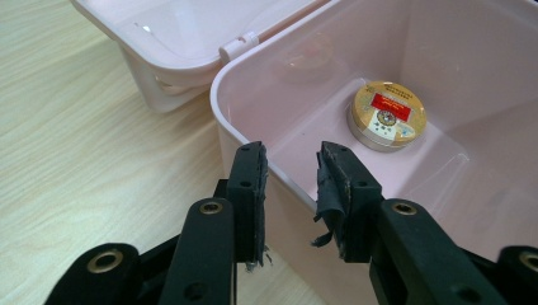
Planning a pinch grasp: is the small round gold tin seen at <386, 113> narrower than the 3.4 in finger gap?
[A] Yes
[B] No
[A] Yes
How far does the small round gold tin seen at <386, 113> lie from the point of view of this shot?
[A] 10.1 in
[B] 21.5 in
[A] 10.1 in
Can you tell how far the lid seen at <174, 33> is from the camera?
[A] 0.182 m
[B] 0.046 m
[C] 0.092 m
[A] 0.182 m
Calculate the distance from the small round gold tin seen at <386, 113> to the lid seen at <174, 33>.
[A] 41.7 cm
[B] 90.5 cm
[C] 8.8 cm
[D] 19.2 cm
[D] 19.2 cm
